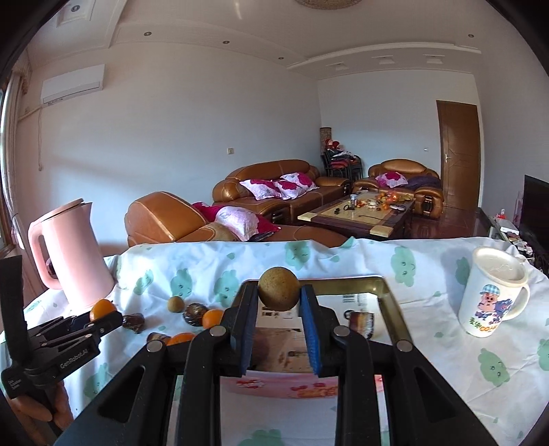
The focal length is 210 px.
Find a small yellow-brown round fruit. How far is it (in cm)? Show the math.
Pixel: (279, 287)
Edges: (276, 311), (281, 266)
Size in pixels = √((281 − 276)² + (311 − 266)²) = 45 px
Physical size ≈ 2.6 cm
Distance = focal length × physical size ÷ size in pixels = 210 × 2.6 ÷ 45 = 12.1 cm
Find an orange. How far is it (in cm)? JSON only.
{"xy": [212, 316], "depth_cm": 25.4}
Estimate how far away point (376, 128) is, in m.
3.552
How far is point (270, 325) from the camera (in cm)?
26.5
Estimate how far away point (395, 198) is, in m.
1.849
